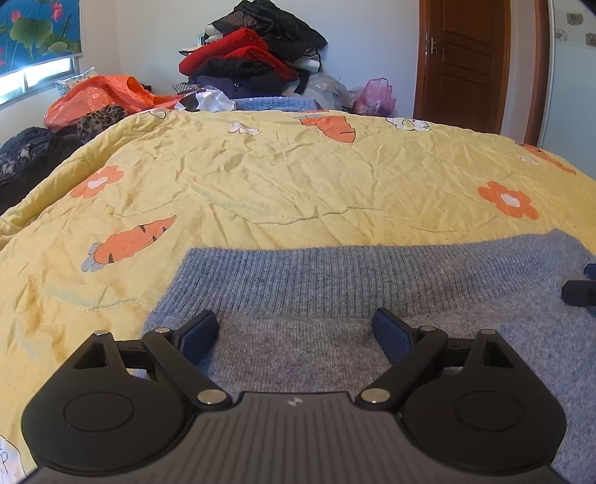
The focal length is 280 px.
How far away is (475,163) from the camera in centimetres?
37.2

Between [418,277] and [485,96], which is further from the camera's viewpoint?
[485,96]

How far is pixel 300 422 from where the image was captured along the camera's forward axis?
5.1 centimetres

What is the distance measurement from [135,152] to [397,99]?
2182mm

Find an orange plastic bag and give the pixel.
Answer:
(101, 97)

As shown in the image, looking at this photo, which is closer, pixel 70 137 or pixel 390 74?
pixel 70 137

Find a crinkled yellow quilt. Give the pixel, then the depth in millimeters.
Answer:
(283, 186), 292 millimeters

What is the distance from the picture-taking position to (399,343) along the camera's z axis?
0.11 meters

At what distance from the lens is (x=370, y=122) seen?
1.668ft

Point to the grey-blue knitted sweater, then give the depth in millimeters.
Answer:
(373, 298), 157 millimeters

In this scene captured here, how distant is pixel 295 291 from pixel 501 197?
0.32 metres

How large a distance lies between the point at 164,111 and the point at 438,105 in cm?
218.6

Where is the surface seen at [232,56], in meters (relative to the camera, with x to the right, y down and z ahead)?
(-0.343, -1.066, 1.254)

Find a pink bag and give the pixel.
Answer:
(374, 95)

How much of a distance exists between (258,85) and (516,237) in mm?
1491

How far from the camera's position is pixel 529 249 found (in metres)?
0.18

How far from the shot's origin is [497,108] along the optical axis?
1.77m

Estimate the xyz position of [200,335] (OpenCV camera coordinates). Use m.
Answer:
(-0.042, 0.040, 0.118)

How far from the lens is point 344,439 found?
4.6cm

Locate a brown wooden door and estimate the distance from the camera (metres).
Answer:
(462, 63), 1.603 metres

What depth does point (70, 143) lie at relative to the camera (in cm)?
40.5

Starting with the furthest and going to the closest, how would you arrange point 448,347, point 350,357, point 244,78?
point 244,78 > point 350,357 > point 448,347
